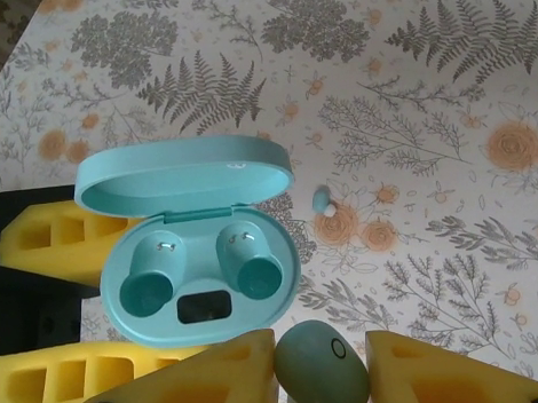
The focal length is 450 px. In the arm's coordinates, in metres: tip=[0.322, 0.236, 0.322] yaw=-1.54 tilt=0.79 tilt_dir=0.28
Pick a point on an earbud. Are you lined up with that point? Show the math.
Earbud: at (321, 363)
Where the gripper would land, going straight down: (321, 350)
Error right in the image ≈ 0.003 m
Error up in the image ≈ -0.001 m
Image right, in the arm's axes = (cos(yaw), sin(yaw)) = (cos(-1.54), sin(-1.54)) = (0.031, -1.000)
Image up, in the arm's axes = (-sin(yaw), cos(yaw)) = (1.000, 0.031)
Move = error right × image right + error up × image up = 0.003 × (0.031, -1.000) + (-0.001) × (1.000, 0.031) = (-0.001, -0.003) m
New position = tip + move = (0.322, 0.236) + (-0.001, -0.003) = (0.321, 0.233) m
Length of the move = √((-0.001)² + (-0.003)²) = 0.003 m
Lined up (within 0.02 m)? 0.003 < 0.02, so yes
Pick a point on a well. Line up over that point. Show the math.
Well: at (253, 275)
Where the gripper would land, going straight down: (321, 350)
Error right in the image ≈ -0.030 m
Error up in the image ≈ 0.021 m
Image right, in the arm's axes = (cos(yaw), sin(yaw)) = (cos(-1.54), sin(-1.54)) = (0.031, -1.000)
Image up, in the arm's axes = (-sin(yaw), cos(yaw)) = (1.000, 0.031)
Move = error right × image right + error up × image up = -0.030 × (0.031, -1.000) + 0.021 × (1.000, 0.031) = (0.020, 0.031) m
New position = tip + move = (0.322, 0.236) + (0.020, 0.031) = (0.342, 0.267) m
Length of the move = √(0.020² + 0.031²) = 0.037 m
Already lined up (within 0.02 m)? 0.037 ≥ 0.02, so no
